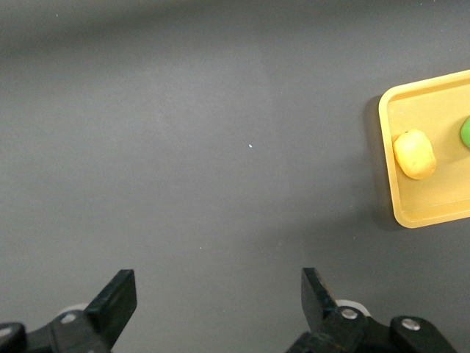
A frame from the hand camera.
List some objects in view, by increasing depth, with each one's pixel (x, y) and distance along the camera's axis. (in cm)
yellow lemon: [413, 150], 49.2 cm
yellow tray: [438, 107], 52.3 cm

